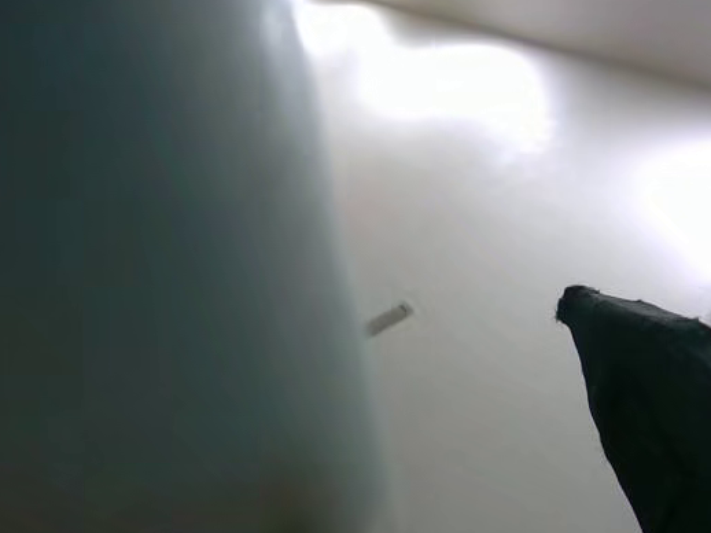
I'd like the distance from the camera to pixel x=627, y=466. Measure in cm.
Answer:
Looks like 8.2 centimetres.
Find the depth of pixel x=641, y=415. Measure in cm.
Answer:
It's 7.9 centimetres away.
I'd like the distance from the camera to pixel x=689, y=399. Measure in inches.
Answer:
It's roughly 2.8 inches from the lens.
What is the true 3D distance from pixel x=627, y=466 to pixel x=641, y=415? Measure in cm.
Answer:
approx 0.9 centimetres
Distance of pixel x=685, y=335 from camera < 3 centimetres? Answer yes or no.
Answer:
no
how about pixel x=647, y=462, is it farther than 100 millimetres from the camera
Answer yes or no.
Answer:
no
